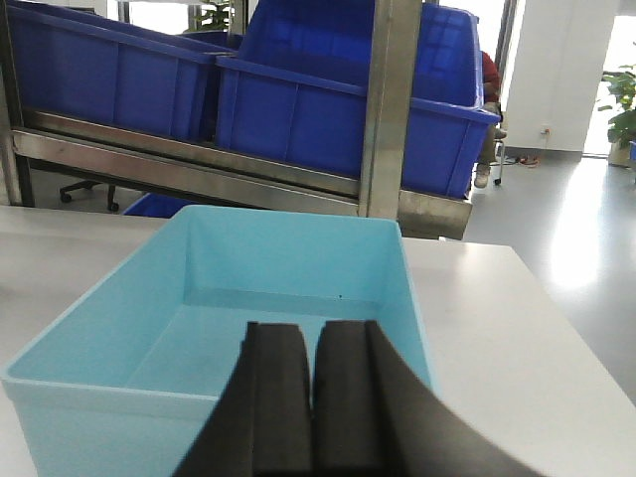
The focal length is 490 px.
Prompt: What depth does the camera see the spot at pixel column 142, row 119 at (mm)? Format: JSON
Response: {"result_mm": 821}

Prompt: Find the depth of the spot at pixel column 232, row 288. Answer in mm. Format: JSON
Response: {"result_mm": 575}

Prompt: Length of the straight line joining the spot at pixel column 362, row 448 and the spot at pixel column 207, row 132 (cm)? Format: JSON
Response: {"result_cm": 81.9}

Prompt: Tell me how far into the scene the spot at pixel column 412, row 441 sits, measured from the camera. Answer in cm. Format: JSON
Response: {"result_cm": 7.0}

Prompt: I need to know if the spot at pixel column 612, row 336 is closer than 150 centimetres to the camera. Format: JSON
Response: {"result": false}

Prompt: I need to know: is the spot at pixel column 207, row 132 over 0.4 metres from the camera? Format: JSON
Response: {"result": true}

